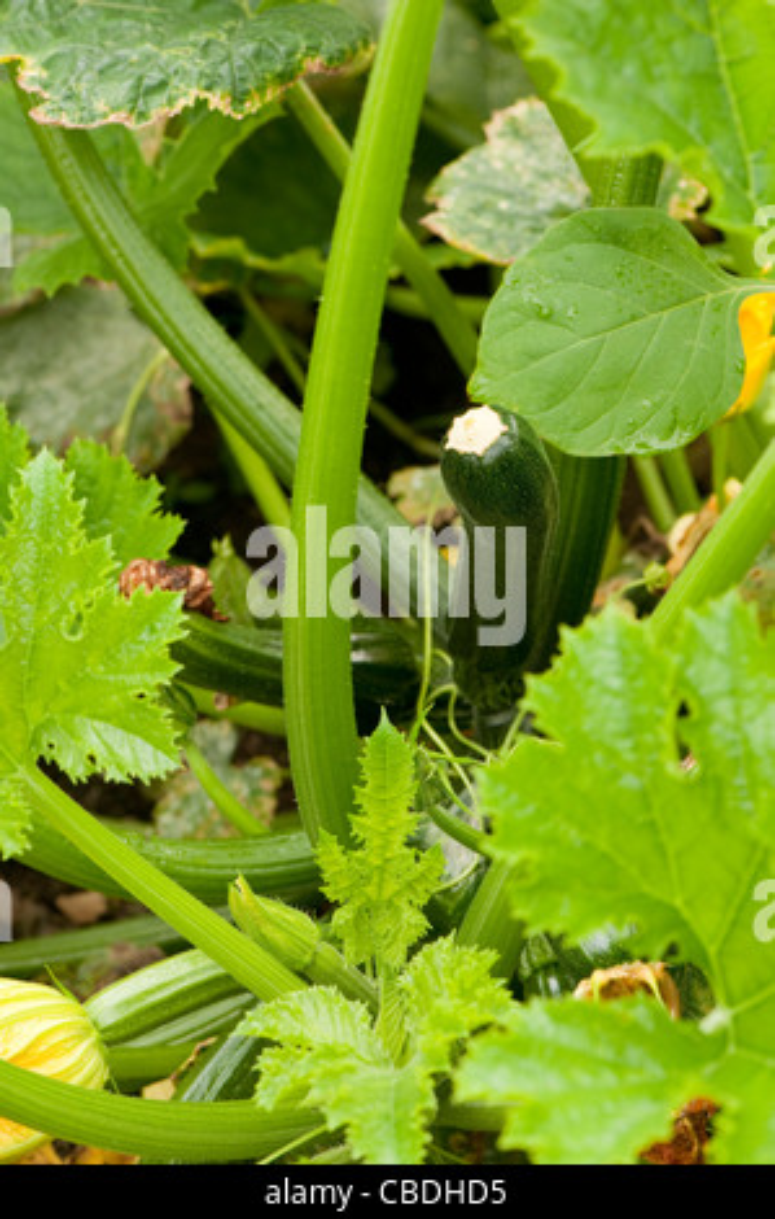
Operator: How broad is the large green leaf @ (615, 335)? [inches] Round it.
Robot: 3 in.
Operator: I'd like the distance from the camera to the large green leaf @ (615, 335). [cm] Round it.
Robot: 79 cm.
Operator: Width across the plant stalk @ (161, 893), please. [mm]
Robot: 12 mm.
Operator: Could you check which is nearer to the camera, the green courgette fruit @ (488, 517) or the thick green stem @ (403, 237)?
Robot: The green courgette fruit.
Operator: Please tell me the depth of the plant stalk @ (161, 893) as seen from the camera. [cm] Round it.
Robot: 75 cm.
